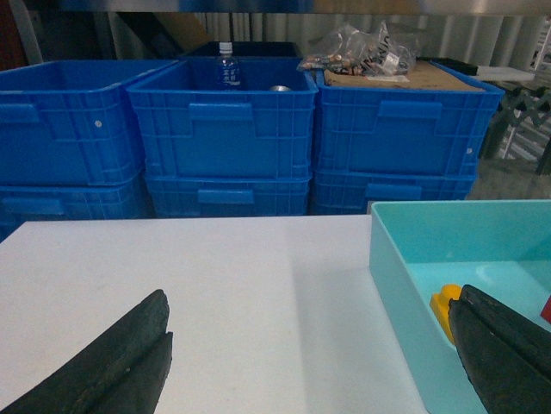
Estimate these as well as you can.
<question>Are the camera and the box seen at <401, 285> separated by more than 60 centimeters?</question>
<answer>No</answer>
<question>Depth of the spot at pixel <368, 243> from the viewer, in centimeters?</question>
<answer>54.9</answer>
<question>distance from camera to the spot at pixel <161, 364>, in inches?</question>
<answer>3.6</answer>
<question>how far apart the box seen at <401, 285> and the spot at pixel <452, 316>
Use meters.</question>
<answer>0.263</answer>
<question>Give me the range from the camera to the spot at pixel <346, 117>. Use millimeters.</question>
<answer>616</answer>
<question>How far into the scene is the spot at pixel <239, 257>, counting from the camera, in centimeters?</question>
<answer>51.7</answer>
